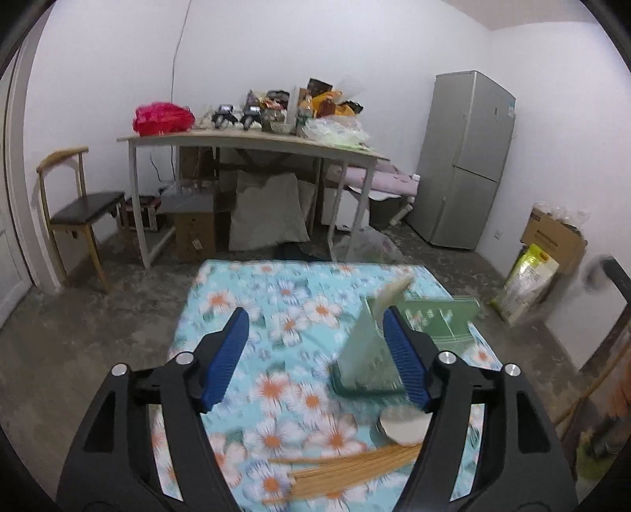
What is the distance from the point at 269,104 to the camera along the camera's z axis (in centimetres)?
151.7

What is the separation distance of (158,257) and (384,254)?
1413 mm

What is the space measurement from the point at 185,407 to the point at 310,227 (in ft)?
5.680

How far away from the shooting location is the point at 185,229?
3.823 feet

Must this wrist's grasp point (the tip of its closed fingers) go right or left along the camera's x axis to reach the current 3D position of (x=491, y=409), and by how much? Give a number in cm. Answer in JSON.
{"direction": "right", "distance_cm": 6.2}

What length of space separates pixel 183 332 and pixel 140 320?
2.535ft

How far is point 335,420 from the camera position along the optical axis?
0.785 feet

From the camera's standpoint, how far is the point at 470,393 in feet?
0.184

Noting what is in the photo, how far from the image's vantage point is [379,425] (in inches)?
9.31

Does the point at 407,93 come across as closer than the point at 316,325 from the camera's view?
No

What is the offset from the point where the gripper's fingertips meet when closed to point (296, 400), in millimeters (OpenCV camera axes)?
(-25, 151, 127)

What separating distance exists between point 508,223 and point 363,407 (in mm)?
2317

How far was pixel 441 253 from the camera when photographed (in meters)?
1.948

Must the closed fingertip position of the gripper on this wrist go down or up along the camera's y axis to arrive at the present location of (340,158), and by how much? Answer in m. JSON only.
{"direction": "up", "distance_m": 0.411}

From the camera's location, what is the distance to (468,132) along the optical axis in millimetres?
1490

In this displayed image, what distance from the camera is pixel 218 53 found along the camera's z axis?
4.977ft

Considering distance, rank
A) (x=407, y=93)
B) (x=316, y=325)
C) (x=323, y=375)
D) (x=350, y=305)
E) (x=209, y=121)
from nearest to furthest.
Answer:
(x=323, y=375) → (x=316, y=325) → (x=350, y=305) → (x=209, y=121) → (x=407, y=93)

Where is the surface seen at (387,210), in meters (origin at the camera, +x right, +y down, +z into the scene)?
(0.633, -0.359, 2.096)

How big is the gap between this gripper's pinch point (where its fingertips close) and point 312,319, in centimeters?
26.6

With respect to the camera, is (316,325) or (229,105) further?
(229,105)

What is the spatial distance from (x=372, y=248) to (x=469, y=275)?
948mm

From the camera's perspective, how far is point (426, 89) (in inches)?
71.50

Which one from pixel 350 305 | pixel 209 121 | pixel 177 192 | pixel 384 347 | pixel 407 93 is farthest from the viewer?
pixel 407 93

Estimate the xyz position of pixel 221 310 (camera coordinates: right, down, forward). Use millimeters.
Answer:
(-162, 102, 382)

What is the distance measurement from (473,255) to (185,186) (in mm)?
2497

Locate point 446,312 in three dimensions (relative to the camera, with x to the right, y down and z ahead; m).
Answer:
(0.180, 0.086, 0.295)

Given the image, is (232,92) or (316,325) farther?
(232,92)
